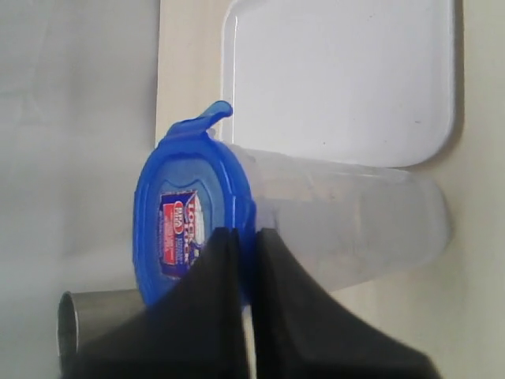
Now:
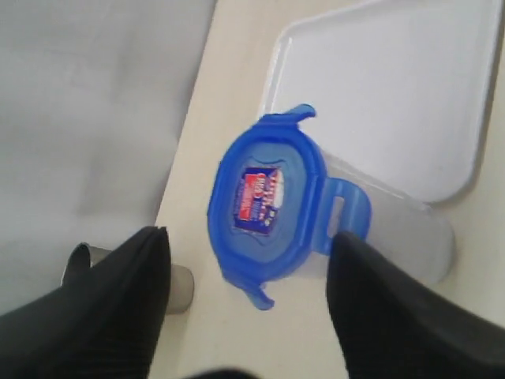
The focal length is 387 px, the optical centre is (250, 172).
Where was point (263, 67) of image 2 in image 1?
[217, 57]
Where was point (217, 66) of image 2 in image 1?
[174, 68]
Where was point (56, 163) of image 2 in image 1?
[28, 209]
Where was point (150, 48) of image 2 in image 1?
[99, 66]
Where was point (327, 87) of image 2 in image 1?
[281, 61]
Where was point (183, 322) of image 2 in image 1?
hidden
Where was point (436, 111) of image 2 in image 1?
[398, 59]
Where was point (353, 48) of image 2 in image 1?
[298, 12]
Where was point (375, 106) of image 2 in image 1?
[333, 70]
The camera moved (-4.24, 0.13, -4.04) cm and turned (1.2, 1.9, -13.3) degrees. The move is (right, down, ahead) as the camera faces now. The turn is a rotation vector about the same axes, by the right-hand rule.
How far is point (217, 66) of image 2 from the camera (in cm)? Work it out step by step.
Same point in image 1: (174, 68)
Lens distortion: small
Without the rotation = (174, 68) rotated by (-1.2, -1.9, 13.3) degrees = (186, 60)
Disparity in x = 186 - 217 = -31 px
Pixels from centre = 186 - 250 = -64 px
Depth = (focal length * move right - pixels from centre * move ahead) / disparity = (387 * (-4.24) - (-64) * (-4.04)) / (-31) = (-1640.88 - 258.56) / (-31) = -1899.44 / (-31) = 61.3 cm
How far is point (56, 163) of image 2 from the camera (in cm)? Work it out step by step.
Same point in image 1: (28, 209)
Lens distortion: small
Without the rotation = (28, 209) rotated by (-1.2, -1.9, 13.3) degrees = (7, 163)
Disparity in x = 7 - 56 = -49 px
Pixels from centre = 7 - 250 = -243 px
Depth = (focal length * move right - pixels from centre * move ahead) / disparity = (387 * (-4.24) - (-243) * (-4.04)) / (-49) = (-1640.88 - 981.72) / (-49) = -2622.6 / (-49) = 53.5 cm
